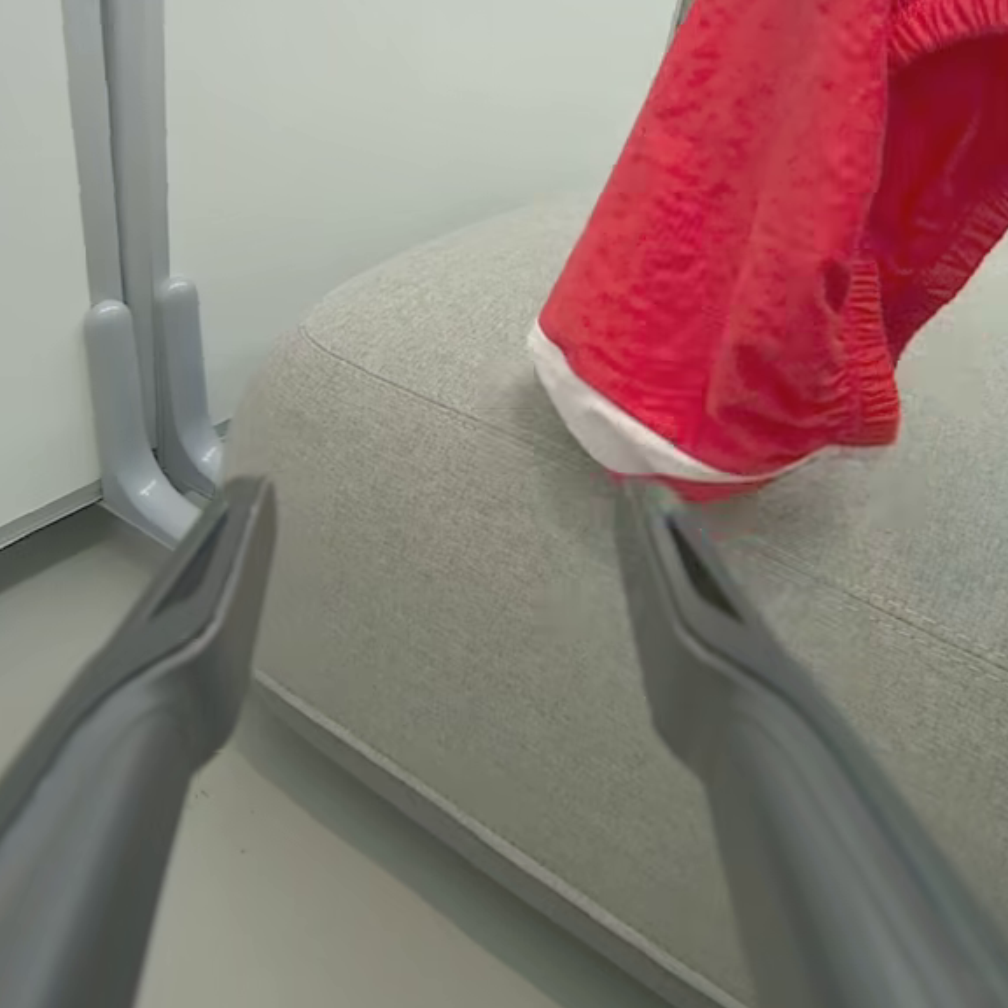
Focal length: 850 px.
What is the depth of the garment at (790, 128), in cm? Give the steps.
Real size ≈ 13.0 cm
Edges: (660, 66), (1006, 233)
Size in pixels = √((1006 − 660)² + (233 − 66)²) = 384 px
Distance from the camera = focal length × real size / size in pixels = 850 × 13.0 / 384 = 28.8 cm
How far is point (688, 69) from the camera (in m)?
0.30
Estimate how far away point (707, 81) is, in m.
0.30
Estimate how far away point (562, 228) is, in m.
0.56
